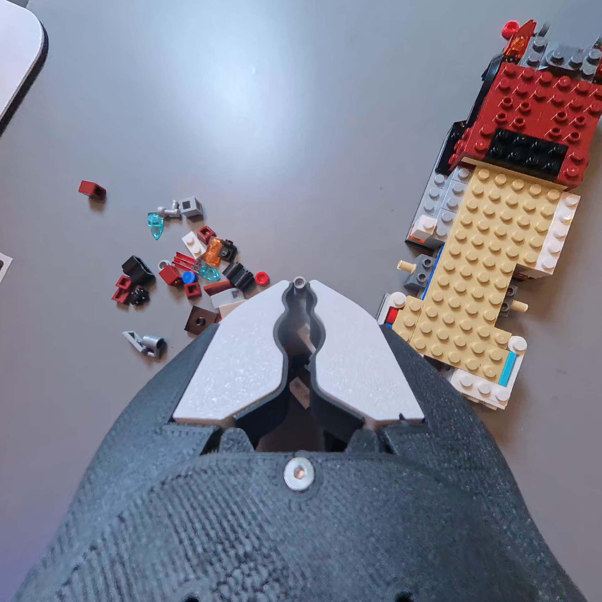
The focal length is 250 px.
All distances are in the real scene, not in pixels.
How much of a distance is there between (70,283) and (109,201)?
0.059 m

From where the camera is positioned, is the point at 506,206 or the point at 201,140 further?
the point at 201,140

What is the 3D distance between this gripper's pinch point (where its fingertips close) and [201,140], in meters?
0.115

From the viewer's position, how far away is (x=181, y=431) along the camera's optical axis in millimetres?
61

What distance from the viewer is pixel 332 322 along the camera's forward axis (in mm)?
97

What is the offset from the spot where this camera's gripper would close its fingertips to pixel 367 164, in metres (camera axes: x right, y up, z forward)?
(0.040, 0.073, 0.007)

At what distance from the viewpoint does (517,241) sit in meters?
0.120

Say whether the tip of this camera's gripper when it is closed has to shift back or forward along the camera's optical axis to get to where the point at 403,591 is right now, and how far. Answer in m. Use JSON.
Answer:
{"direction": "back", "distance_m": 0.107}

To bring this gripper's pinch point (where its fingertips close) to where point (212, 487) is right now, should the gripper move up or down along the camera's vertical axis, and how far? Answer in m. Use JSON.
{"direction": "down", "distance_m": 0.044}

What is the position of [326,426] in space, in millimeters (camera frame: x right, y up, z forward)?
(8, -37, 75)

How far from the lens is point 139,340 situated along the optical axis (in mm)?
151

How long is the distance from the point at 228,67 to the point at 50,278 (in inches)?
7.09

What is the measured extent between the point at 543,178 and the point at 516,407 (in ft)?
0.373

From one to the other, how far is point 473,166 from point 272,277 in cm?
12.0

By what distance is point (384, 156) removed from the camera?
15.0 cm

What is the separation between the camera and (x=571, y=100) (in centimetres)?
11.8

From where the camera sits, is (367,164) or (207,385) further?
(367,164)

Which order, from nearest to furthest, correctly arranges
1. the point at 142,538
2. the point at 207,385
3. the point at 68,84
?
the point at 142,538 < the point at 207,385 < the point at 68,84

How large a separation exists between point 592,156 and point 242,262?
0.667ft

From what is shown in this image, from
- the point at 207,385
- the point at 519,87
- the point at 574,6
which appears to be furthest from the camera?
the point at 574,6

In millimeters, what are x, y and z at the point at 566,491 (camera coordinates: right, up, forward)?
(131, -94, 125)

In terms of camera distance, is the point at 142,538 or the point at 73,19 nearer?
the point at 142,538

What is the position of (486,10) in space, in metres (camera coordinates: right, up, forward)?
(0.112, 0.174, 0.152)

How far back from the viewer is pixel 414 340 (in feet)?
0.399

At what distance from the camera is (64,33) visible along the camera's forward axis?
0.180 metres

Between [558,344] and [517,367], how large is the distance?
0.127 ft

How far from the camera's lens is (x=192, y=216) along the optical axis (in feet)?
0.521
